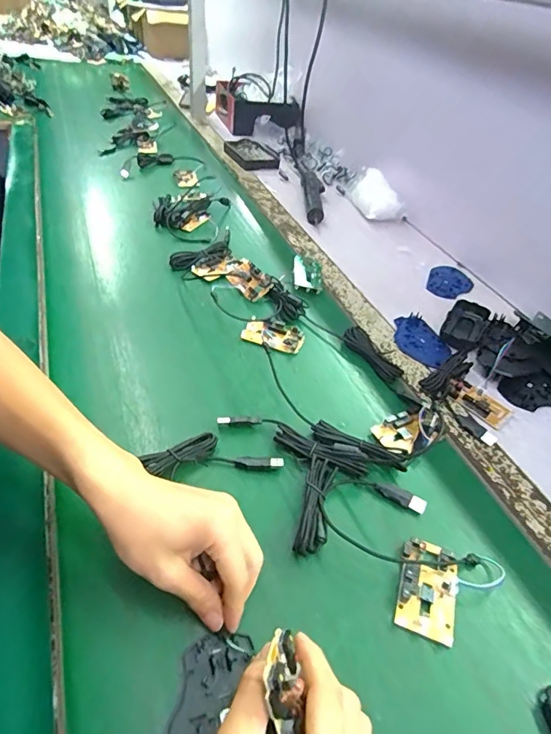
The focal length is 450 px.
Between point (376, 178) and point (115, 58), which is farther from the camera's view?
point (115, 58)

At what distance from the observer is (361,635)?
353 millimetres

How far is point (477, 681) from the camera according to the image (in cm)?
33.4

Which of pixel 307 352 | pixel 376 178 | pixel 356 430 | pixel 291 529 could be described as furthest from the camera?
pixel 376 178

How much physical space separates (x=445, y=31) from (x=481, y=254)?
0.413 meters

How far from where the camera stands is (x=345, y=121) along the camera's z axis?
3.737 feet

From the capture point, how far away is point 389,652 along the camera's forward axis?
1.129ft

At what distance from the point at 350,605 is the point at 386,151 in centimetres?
101.3

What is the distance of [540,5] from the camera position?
0.618 m

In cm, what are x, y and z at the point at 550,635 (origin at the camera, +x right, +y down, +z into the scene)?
(22.2, 21.7, 36.5)

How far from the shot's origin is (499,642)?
1.172ft

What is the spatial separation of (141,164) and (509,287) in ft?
2.777

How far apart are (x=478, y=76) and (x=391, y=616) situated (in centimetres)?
87.7

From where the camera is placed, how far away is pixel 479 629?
0.363 m

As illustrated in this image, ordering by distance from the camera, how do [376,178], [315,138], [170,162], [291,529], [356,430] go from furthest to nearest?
[315,138] > [170,162] > [376,178] > [356,430] > [291,529]

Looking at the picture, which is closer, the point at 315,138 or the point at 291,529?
the point at 291,529

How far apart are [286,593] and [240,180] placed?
89.9 cm

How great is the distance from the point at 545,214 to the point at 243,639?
33.09 inches

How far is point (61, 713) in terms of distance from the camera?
295 millimetres

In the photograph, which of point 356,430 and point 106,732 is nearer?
point 106,732

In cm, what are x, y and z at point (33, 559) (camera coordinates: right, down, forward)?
(-19.6, 15.6, 36.5)

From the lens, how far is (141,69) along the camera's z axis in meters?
2.018

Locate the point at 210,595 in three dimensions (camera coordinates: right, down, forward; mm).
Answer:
(-47, 166, 329)
